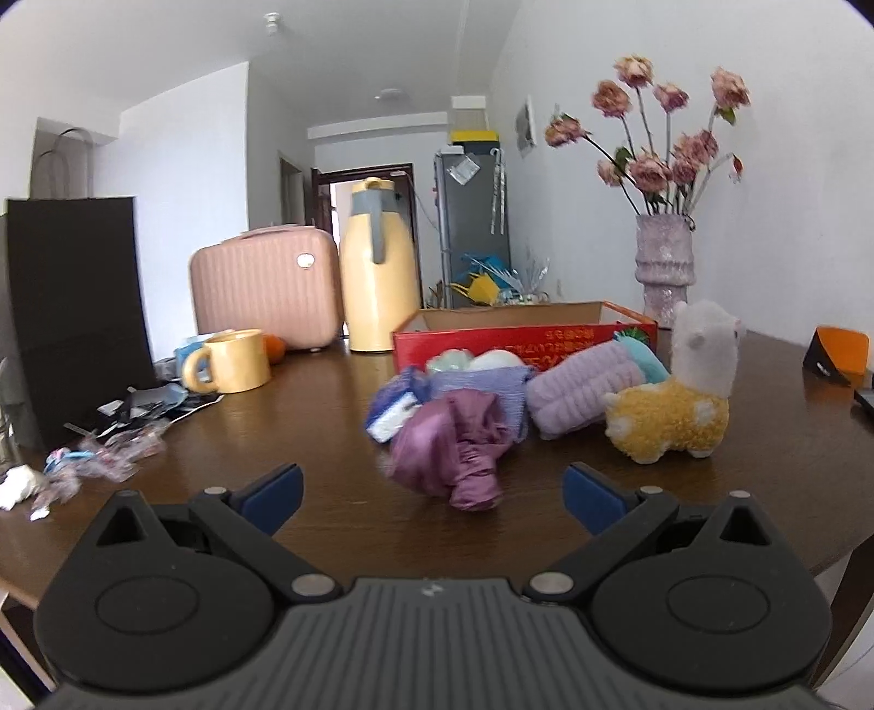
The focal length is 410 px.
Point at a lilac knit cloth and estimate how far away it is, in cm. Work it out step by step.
Pixel: (566, 395)
Endpoints: (565, 359), (600, 418)
Apparent span = sqrt((600 - 565)^2 + (418 - 359)^2) = 69 px
Actual span: about 5.6 cm
Distance = focal length * actual span / apparent span = 410 * 5.6 / 69 = 33.3 cm
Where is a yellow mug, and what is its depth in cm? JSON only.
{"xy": [235, 356], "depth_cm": 53.2}
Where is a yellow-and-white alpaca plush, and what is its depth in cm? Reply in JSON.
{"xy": [681, 413], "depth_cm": 25.6}
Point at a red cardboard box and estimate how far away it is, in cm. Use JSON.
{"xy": [544, 333], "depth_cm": 46.5}
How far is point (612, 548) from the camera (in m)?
0.067
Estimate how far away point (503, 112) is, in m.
2.819
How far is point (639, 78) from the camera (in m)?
0.548
